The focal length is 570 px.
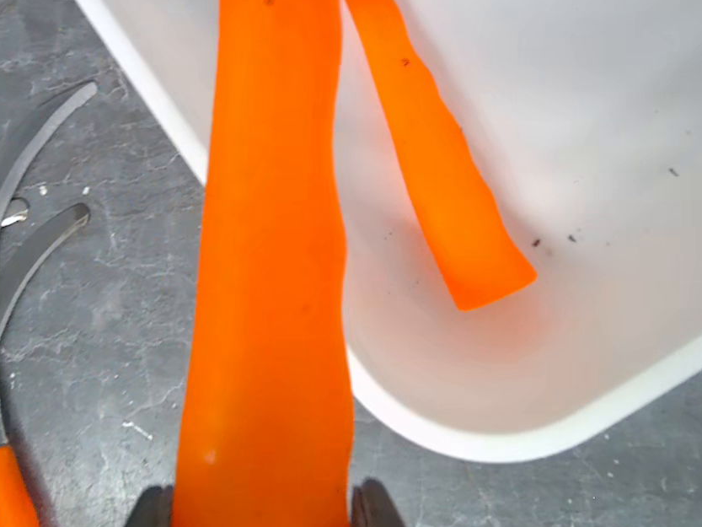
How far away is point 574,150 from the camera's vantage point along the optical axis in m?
0.24

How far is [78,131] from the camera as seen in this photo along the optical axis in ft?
0.81

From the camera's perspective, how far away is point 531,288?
0.24 metres

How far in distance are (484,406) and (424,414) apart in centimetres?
2.1

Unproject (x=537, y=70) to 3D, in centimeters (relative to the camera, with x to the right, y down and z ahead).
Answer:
(7.3, -7.4, 23.7)

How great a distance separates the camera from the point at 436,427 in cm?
18.2

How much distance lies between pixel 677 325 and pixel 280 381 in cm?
14.6

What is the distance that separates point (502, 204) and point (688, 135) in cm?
7.2

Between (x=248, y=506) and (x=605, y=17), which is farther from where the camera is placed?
(x=605, y=17)

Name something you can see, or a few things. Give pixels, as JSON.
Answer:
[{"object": "held sickle", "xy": [273, 125]}]

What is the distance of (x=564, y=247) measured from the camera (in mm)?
243

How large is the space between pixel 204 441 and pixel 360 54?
0.628 ft

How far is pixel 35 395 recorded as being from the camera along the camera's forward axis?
0.853ft

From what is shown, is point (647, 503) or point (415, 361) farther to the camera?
point (647, 503)

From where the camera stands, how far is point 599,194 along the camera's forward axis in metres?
0.24

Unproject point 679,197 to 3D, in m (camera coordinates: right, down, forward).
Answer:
(0.122, -0.025, 0.236)

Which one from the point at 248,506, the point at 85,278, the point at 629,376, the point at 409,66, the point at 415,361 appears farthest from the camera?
the point at 85,278

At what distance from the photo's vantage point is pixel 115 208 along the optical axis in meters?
0.25
